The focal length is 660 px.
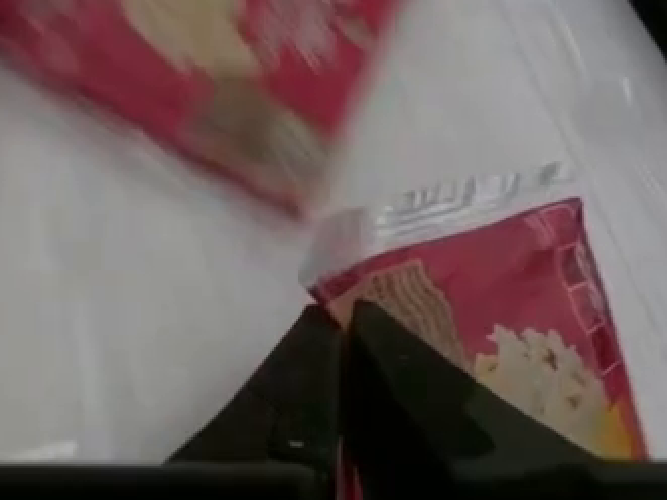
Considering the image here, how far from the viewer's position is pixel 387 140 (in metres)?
0.223

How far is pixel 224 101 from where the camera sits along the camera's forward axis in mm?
183

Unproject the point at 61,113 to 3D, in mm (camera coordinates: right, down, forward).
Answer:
(-74, -37, 168)

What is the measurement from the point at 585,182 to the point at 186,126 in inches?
6.49

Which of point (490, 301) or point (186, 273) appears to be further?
point (186, 273)

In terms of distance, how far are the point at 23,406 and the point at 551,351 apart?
0.364 ft

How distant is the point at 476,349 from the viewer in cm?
12.9

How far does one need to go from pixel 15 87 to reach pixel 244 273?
0.079 meters

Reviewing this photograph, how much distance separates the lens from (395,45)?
0.249 meters

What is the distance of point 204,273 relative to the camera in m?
0.168

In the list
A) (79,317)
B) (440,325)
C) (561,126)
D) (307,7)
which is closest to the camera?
(440,325)

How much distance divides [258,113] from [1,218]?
3.00 inches

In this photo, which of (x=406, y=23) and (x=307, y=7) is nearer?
(x=307, y=7)

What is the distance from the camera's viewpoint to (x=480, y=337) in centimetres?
13.1

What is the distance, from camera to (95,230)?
159 millimetres

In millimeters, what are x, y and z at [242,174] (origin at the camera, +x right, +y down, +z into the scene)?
(-25, -21, 179)

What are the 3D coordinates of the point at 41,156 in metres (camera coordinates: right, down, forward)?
(-0.075, -0.024, 0.161)

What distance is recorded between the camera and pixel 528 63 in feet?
0.938

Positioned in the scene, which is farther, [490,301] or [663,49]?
[663,49]

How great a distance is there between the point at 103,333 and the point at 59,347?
0.010m

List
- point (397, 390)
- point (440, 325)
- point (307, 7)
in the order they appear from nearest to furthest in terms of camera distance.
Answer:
point (397, 390)
point (440, 325)
point (307, 7)

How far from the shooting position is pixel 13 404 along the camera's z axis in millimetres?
134

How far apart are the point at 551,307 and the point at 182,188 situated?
0.320 feet
